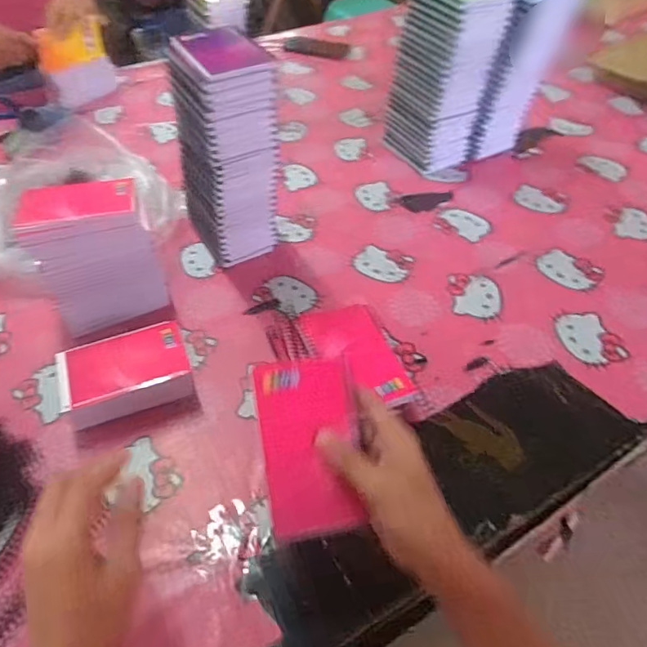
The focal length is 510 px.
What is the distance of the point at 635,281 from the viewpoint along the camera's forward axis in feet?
2.604

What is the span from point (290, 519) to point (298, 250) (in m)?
0.448

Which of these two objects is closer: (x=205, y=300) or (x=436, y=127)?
(x=205, y=300)

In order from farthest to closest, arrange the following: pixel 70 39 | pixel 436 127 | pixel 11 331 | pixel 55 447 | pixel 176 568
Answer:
pixel 70 39 > pixel 436 127 > pixel 11 331 > pixel 55 447 > pixel 176 568

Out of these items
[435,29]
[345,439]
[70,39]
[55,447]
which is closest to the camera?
[345,439]

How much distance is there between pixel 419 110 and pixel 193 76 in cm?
45.8

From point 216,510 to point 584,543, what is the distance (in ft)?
4.240

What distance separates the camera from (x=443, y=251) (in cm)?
79.5

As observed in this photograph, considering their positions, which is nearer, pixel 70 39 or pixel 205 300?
pixel 205 300

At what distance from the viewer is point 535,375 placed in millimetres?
660

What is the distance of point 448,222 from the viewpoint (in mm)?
841

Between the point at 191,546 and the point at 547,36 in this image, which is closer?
the point at 191,546

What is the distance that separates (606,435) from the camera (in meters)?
0.624

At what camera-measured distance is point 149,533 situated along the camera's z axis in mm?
493

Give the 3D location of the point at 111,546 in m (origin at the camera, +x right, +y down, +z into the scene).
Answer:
(-0.142, 0.147, 0.333)

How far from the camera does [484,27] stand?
0.763 meters

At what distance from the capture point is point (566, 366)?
0.681 metres

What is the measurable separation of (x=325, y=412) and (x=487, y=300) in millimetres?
390

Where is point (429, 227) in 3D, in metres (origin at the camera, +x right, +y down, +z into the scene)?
(0.164, -0.156, 0.829)

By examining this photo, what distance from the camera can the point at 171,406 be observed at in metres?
0.592

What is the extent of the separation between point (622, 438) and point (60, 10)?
1.207m

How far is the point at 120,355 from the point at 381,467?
0.322 metres

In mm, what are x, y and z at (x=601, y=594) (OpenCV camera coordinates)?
(695, 683, 1479)
